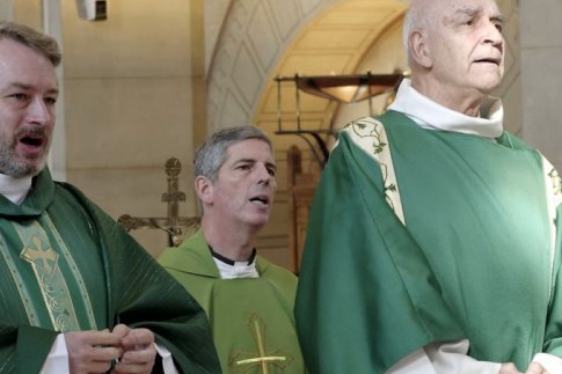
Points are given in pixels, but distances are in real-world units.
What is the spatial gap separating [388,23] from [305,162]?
1420 mm

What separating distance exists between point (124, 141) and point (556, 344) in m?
5.57

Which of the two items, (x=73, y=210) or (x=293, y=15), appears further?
(x=293, y=15)

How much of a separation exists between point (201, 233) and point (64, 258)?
1.40 metres

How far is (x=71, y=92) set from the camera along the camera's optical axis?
32.9ft

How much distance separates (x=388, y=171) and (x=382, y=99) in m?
11.1

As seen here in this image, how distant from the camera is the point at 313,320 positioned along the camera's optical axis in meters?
4.82

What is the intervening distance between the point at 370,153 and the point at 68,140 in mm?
5264

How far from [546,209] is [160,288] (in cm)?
103

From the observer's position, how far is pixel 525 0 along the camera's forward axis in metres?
8.05

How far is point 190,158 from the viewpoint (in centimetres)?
1031

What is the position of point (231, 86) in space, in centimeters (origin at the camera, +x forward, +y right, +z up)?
(1614, -40, 80)

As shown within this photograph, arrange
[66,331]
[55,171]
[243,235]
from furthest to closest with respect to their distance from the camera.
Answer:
[55,171] → [243,235] → [66,331]

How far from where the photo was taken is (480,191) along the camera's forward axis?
193 inches

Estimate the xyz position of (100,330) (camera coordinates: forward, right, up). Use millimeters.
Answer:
(4296, -383, -305)

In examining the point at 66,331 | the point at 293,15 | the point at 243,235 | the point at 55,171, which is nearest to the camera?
the point at 66,331

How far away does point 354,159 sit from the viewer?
496 cm

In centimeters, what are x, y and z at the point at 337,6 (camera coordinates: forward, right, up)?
(1522, 42, 134)

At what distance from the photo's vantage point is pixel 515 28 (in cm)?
1372

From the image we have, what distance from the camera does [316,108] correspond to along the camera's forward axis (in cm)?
1608

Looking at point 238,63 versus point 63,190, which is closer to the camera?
point 63,190

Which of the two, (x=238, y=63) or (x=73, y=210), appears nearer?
(x=73, y=210)

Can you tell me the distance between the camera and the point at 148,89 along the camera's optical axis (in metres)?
10.2
